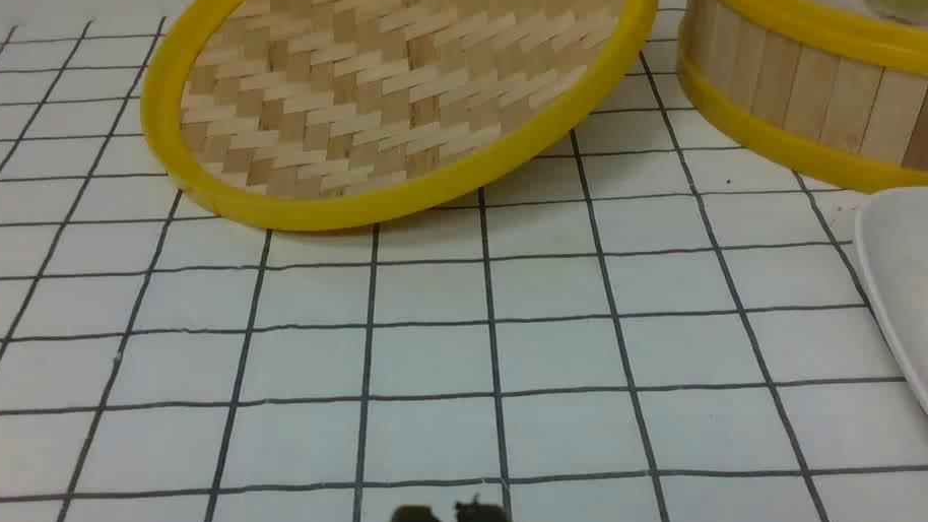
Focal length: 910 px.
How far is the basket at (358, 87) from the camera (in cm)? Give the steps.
True span ≈ 20.0 cm
Edges: (142, 99), (602, 99)
Span in the image = 602 - 142 = 460 px
Distance = focal length * true span / span in the image = 910 * 20.0 / 460 = 39.6 cm
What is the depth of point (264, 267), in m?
0.38
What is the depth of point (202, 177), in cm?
39.9
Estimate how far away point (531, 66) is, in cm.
41.4
